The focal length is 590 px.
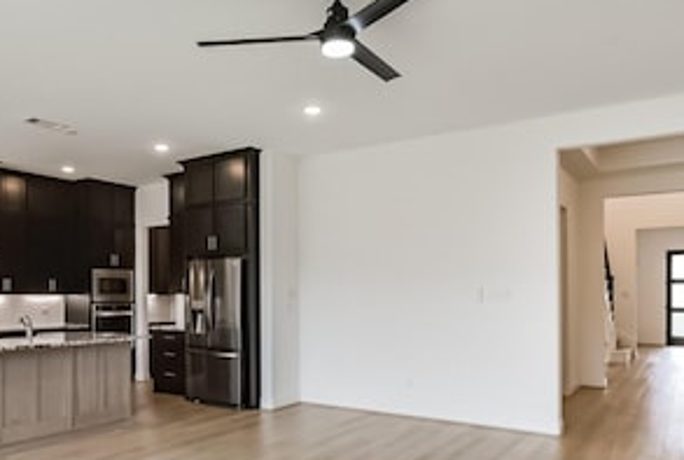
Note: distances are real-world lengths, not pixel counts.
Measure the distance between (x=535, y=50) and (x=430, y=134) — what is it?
2.13m

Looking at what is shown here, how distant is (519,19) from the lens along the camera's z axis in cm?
355

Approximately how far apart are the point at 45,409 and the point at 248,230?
8.92ft

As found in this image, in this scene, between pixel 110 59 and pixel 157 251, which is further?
pixel 157 251

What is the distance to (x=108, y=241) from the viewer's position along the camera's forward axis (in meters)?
8.02

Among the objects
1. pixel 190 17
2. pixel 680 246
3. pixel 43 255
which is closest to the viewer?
pixel 190 17

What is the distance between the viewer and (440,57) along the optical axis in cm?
403

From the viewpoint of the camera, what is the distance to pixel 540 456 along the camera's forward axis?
15.3ft

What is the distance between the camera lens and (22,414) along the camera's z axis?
4552mm

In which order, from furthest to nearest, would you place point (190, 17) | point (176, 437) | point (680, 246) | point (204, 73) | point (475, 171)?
point (680, 246) > point (475, 171) > point (176, 437) > point (204, 73) > point (190, 17)

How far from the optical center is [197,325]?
6543 mm

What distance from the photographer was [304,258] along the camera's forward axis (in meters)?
6.85

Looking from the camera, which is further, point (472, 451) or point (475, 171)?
point (475, 171)

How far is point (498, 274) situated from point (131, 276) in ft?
17.2

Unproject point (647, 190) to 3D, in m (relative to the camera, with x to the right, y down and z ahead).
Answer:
(3.80, -0.45, 8.21)

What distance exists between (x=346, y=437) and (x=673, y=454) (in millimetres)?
2528

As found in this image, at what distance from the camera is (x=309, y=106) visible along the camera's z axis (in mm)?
4977

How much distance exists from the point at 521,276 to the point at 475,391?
1.16m

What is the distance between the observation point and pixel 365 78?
432 cm

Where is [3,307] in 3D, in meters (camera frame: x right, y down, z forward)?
(-4.40, 1.00, 7.07)

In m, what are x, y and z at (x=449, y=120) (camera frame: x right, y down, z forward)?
(0.91, -0.95, 5.60)

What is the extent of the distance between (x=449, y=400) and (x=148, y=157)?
4.18 m
